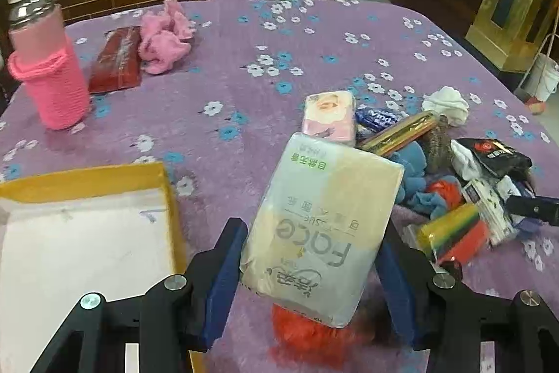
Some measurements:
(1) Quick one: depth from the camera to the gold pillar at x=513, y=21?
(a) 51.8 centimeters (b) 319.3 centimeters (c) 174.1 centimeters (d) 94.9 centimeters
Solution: (c)
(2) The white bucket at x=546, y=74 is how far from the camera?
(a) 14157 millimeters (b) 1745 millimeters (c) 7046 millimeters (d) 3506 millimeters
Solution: (b)
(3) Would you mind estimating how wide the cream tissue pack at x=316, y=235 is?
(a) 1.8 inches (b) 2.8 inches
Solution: (a)
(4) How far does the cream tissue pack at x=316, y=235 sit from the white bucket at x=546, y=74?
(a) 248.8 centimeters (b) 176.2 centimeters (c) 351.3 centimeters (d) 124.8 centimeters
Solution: (a)
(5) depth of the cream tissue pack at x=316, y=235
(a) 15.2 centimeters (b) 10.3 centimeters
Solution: (b)
